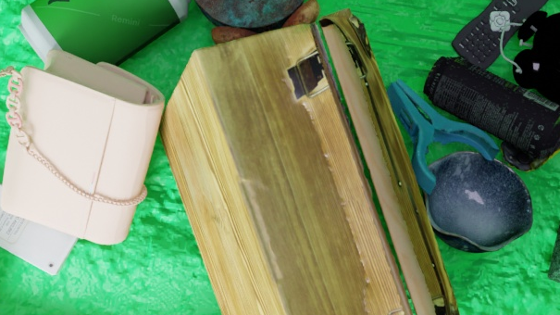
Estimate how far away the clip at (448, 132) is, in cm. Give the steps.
Edges: (387, 87), (435, 181)
True span ≈ 10.0 cm
Span in pixels = √((435 - 387)² + (181 - 87)²) = 106 px
Focal length ≈ 850 px
Distance from the camera = focal length × true span / span in pixels = 850 × 10.0 / 106 = 80.2 cm
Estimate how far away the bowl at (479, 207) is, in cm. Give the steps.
Edges: (425, 203), (532, 203)
True span ≈ 10.1 cm
Span in pixels = 532 - 425 = 107 px
Distance from the camera = focal length × true span / span in pixels = 850 × 10.1 / 107 = 80.2 cm
